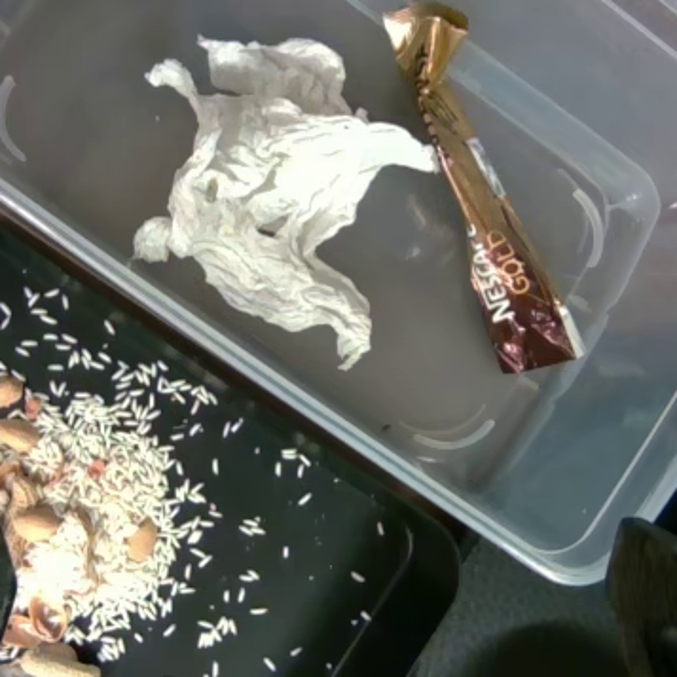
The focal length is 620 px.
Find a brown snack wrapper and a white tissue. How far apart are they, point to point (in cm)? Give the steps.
Brown snack wrapper: at (531, 329), depth ≈ 27.1 cm
White tissue: at (274, 177), depth ≈ 24.6 cm
Difference in the image plane ≈ 12.7 cm
Depth difference = 27.1 − 24.6 = 2.5 cm
Total distance = √(difference in the image plane² + depth difference²) = √(12.7² + 2.5²) = 12.9 cm
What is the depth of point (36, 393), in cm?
27.1
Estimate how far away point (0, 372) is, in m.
0.270
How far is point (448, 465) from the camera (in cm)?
28.7
